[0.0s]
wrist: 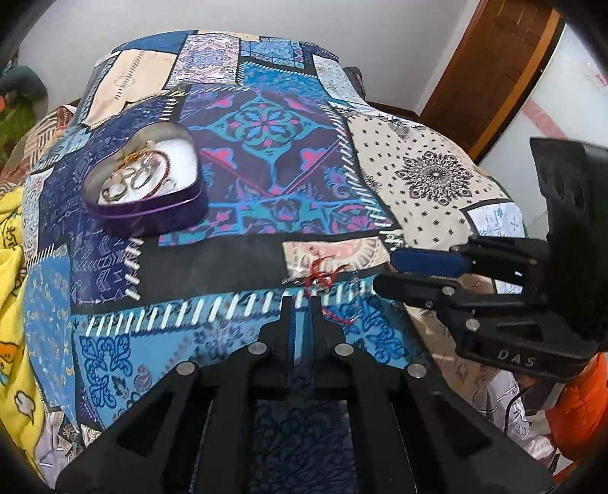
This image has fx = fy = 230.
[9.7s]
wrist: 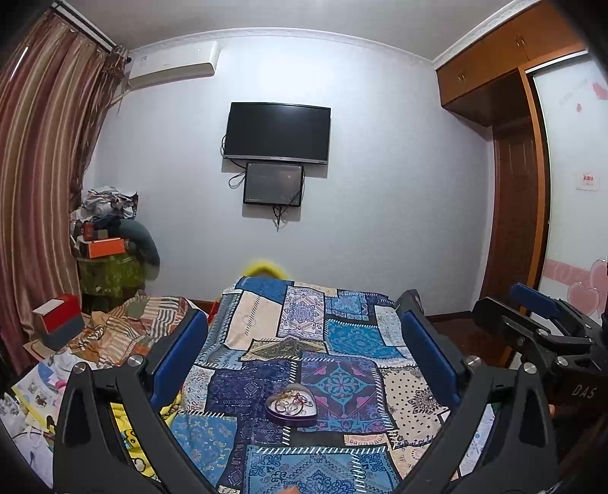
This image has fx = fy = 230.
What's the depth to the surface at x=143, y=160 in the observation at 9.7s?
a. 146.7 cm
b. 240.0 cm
a
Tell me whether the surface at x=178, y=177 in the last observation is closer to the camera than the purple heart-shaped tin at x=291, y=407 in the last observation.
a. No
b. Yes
a
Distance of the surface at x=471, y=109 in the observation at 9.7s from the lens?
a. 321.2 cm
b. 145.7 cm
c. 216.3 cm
b
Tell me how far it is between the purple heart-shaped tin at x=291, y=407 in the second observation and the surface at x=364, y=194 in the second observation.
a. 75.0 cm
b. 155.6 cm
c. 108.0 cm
b
